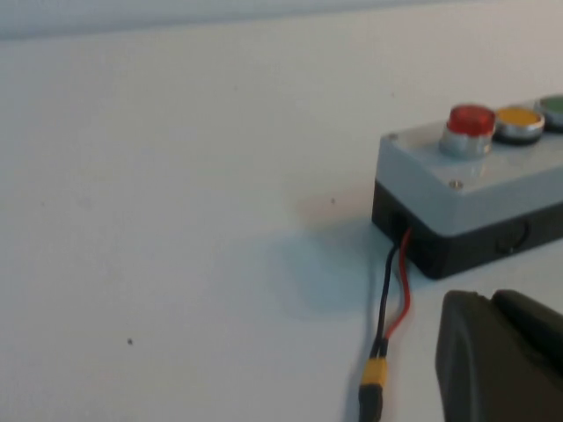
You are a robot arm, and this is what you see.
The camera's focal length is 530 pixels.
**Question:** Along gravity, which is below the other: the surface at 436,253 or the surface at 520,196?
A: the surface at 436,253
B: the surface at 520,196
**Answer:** A

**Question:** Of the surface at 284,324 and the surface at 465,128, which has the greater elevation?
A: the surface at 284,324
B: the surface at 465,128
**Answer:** B

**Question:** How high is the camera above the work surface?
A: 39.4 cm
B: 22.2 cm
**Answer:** B

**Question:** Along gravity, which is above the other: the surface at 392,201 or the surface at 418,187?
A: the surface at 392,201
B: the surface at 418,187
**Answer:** B

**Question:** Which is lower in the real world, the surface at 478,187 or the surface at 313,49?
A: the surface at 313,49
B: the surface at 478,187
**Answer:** A

